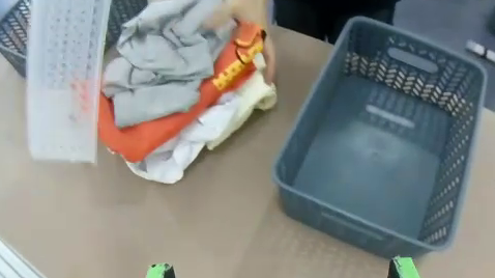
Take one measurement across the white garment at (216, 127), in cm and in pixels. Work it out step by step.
True size: about 23.9 cm
Opposite edges: (143, 178), (274, 87)
Apparent size = sqrt((274 - 143)^2 + (178 - 87)^2) = 160 px
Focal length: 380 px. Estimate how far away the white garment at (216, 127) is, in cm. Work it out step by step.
Depth = focal length * true size / apparent size = 380 * 23.9 / 160 = 56.8 cm
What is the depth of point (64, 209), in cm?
52.4
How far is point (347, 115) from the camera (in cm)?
60.2
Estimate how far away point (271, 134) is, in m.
0.588
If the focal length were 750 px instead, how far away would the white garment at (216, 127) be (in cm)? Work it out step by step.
Depth = focal length * true size / apparent size = 750 * 23.9 / 160 = 112.0 cm
